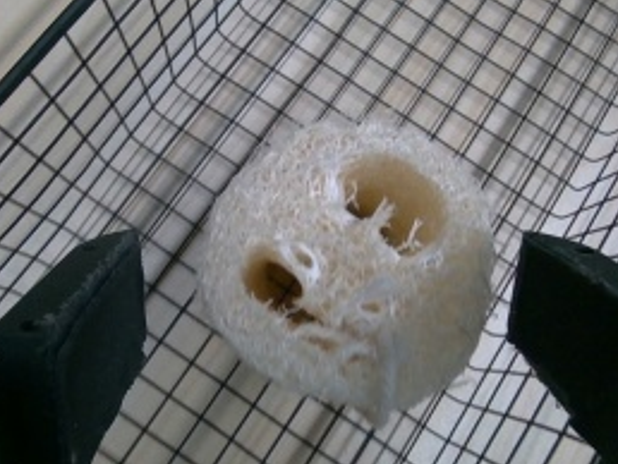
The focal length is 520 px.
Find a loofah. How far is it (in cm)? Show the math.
Pixel: (348, 266)
Opposite edges: (219, 202), (484, 319)
Size in pixels = √((484 - 219)² + (319 - 202)²) = 290 px
True size ≈ 5.9 cm
Distance from the camera = focal length · true size / size in pixels = 520 · 5.9 / 290 = 10.6 cm
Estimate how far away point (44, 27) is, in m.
0.20
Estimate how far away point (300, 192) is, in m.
0.11
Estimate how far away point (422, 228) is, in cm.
10.5
